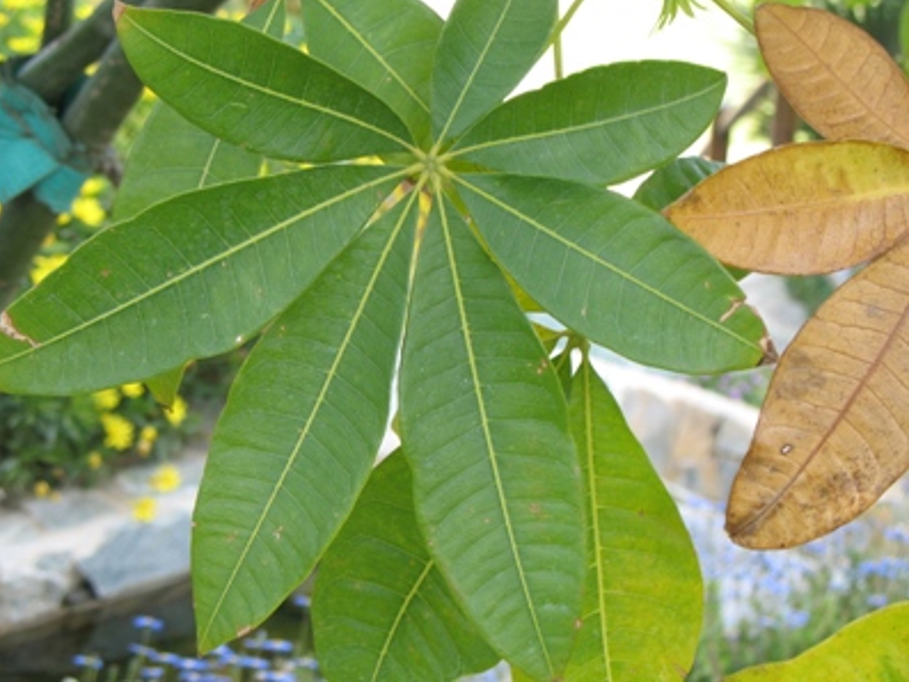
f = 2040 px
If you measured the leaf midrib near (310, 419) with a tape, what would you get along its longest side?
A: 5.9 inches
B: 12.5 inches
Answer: A
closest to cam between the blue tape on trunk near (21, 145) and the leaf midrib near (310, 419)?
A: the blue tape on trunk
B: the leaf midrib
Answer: B
